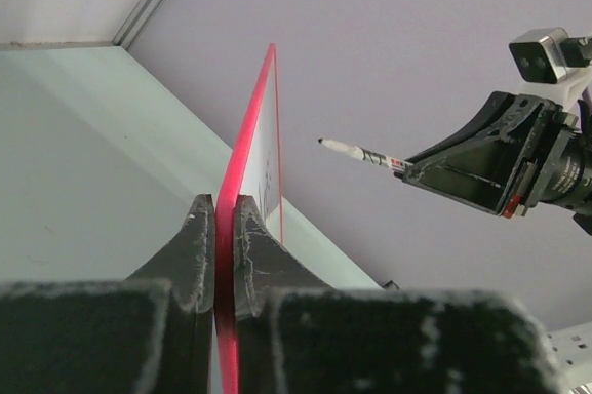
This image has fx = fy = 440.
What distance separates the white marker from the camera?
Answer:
Approximately 0.367 m.
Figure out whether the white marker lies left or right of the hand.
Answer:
Right.
